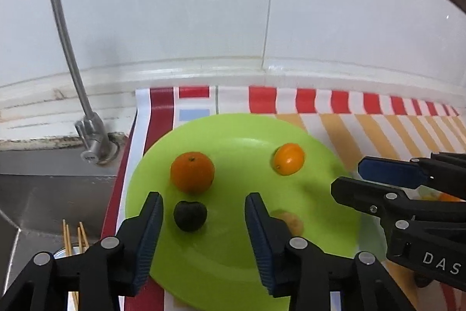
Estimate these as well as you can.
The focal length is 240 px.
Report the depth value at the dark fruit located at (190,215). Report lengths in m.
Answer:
0.187 metres, roughly.
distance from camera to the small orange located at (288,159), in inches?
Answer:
The camera is 8.9 inches from the small orange located at (288,159).
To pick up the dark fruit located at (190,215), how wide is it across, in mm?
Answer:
I'd estimate 28 millimetres.
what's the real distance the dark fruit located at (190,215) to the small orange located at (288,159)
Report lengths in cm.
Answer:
Somewhere around 11.1 centimetres.
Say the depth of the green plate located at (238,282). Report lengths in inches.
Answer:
6.2 inches from the camera.
